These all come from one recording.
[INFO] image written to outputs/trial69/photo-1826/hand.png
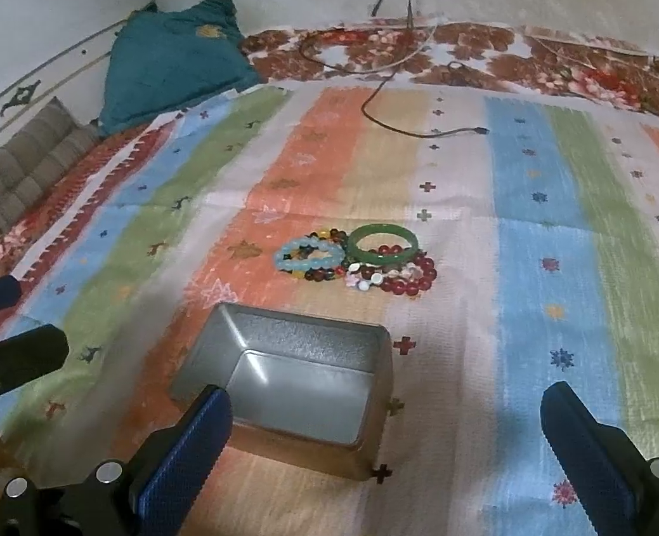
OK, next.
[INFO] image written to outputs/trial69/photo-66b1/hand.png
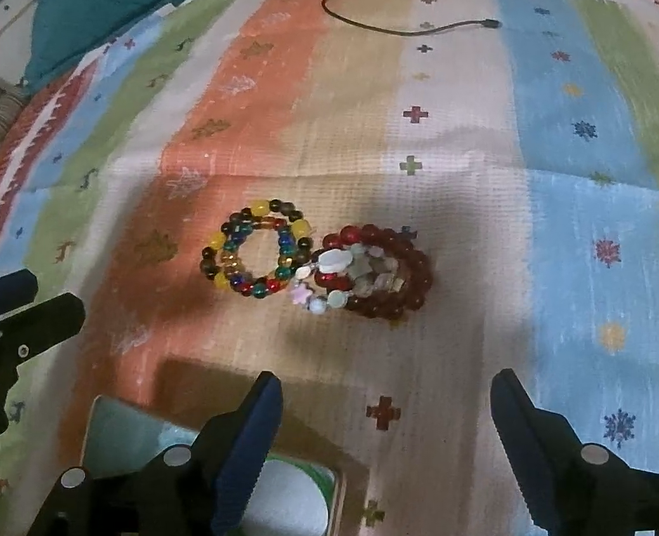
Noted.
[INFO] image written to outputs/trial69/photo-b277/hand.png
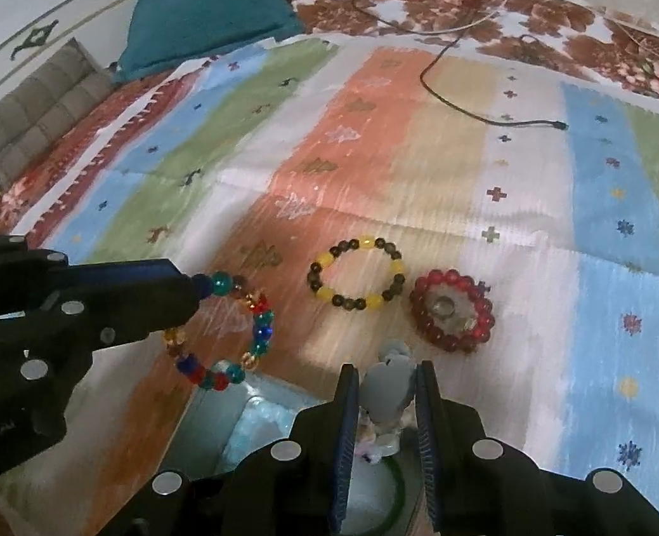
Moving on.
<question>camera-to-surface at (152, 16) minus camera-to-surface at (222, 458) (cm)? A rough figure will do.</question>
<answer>48 cm</answer>
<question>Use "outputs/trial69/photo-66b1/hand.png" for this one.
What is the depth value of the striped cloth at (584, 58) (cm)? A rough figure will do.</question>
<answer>30 cm</answer>
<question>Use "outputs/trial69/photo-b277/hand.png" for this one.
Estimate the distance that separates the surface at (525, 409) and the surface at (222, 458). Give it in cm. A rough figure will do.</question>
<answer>21 cm</answer>
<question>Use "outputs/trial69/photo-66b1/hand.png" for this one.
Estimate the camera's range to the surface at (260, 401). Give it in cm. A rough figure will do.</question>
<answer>10 cm</answer>
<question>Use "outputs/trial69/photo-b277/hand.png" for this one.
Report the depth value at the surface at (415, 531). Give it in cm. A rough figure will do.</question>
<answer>20 cm</answer>
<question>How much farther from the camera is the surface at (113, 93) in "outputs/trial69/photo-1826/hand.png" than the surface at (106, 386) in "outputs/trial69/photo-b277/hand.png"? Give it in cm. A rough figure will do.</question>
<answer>56 cm</answer>
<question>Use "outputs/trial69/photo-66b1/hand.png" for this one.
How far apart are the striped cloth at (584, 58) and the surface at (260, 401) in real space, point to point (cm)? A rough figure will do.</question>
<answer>43 cm</answer>
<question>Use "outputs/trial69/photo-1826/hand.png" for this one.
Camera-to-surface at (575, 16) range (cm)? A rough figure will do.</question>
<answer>73 cm</answer>
